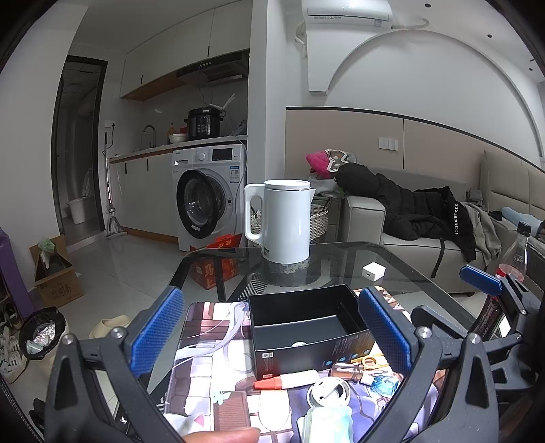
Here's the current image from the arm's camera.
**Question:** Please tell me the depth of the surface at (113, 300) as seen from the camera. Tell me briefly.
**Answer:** The camera is separated from the surface at (113, 300) by 0.940 metres.

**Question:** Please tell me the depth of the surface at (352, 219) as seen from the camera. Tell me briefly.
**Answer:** The camera is separated from the surface at (352, 219) by 0.968 metres.

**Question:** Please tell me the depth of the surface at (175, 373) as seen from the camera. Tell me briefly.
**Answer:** The camera is separated from the surface at (175, 373) by 0.225 metres.

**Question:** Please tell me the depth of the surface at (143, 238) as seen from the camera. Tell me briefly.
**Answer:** The camera is separated from the surface at (143, 238) by 1.908 metres.

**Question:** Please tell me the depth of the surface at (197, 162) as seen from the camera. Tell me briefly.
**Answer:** The camera is separated from the surface at (197, 162) by 1.350 metres.

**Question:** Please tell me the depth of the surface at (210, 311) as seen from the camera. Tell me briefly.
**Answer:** The camera is separated from the surface at (210, 311) by 0.375 metres.

